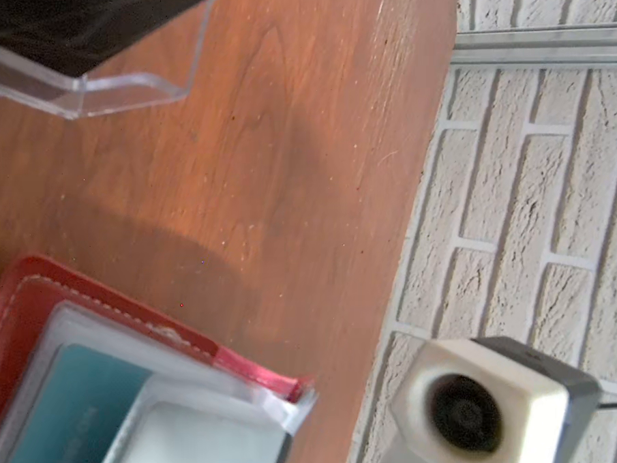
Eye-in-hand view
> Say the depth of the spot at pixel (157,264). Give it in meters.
0.144m.
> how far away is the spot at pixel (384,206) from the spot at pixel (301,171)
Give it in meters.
0.245m.
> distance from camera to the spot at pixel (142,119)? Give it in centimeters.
12.4cm.
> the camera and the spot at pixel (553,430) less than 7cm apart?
Nope.
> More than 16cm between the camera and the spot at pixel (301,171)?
Yep.
